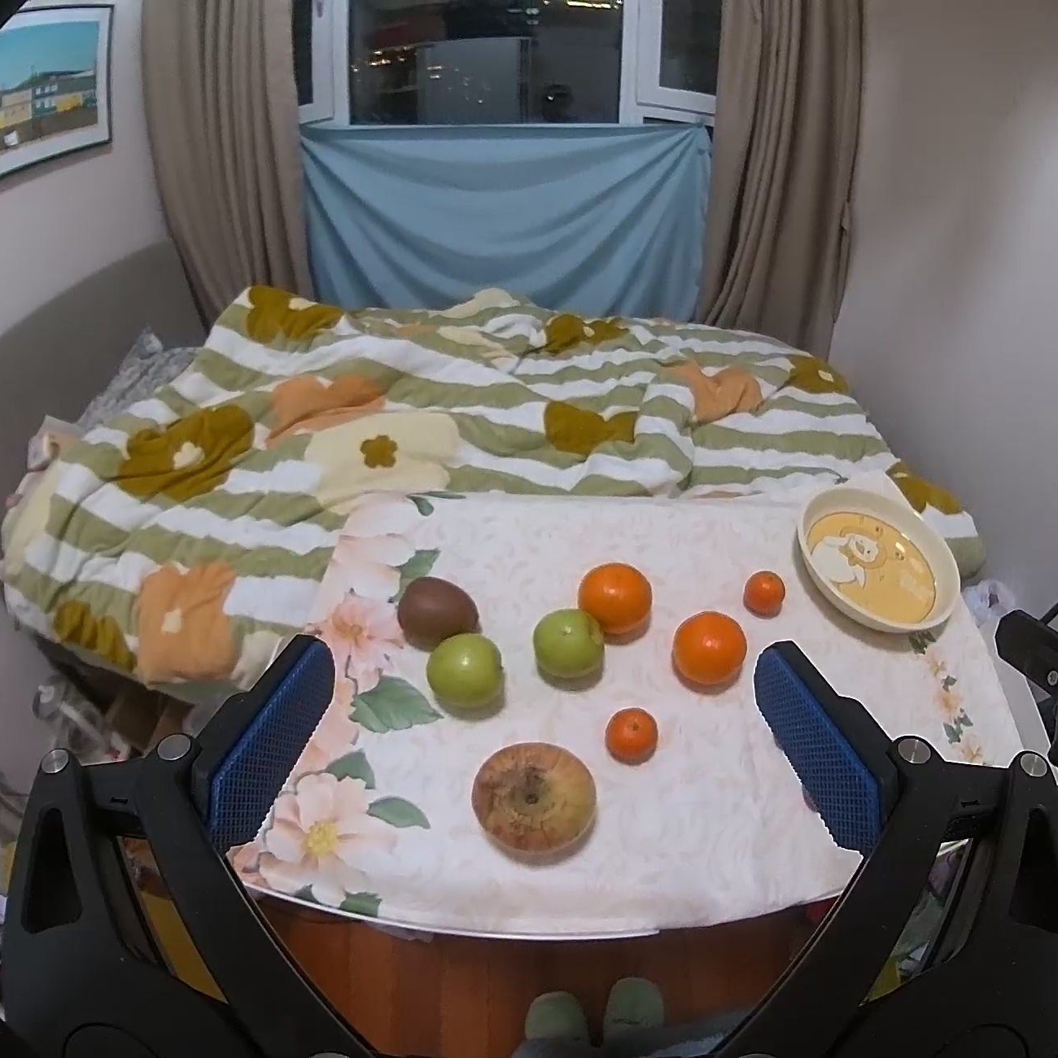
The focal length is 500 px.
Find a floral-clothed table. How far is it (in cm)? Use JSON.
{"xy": [714, 855], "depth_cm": 25.4}
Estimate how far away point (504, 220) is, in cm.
141.3
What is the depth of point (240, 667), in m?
0.58
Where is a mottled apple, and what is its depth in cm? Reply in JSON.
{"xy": [535, 798], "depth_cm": 24.2}
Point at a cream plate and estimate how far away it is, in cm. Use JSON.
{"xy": [933, 619], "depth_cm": 35.1}
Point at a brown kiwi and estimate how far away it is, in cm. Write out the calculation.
Pixel: (437, 613)
Opposite edges: (399, 623), (470, 596)
Span in pixels = √((470 − 399)² + (623 − 596)²) = 76 px
True span ≈ 5.9 cm
Depth = focal length × true span ÷ span in pixels = 500 × 5.9 ÷ 76 = 38.8 cm
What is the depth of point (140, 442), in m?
0.75
